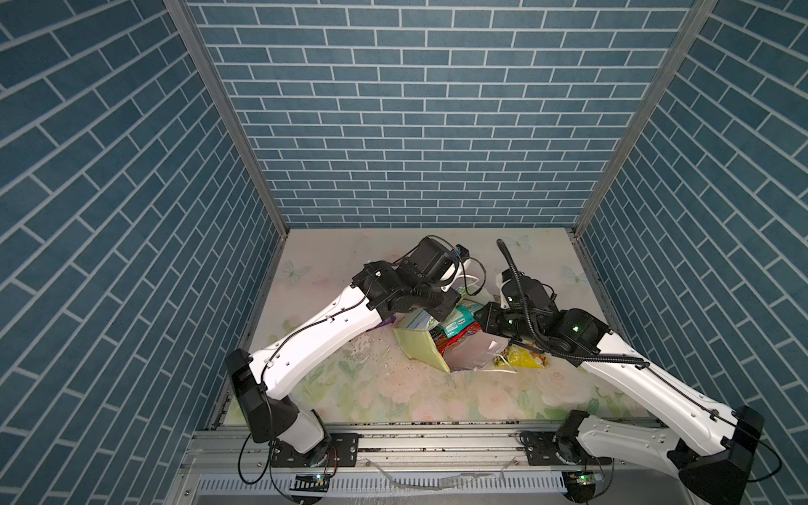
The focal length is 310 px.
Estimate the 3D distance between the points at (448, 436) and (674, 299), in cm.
68.6
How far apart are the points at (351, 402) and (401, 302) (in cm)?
50.5
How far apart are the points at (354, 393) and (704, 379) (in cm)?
85.5
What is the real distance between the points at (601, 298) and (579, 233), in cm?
30.7
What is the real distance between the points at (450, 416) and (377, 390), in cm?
20.6
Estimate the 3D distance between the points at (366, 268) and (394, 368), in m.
0.489
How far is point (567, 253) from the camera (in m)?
1.185
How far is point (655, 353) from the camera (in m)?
0.877
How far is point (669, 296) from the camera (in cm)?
82.0
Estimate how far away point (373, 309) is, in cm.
44.7
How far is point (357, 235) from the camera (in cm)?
123.5
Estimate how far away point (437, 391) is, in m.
0.851
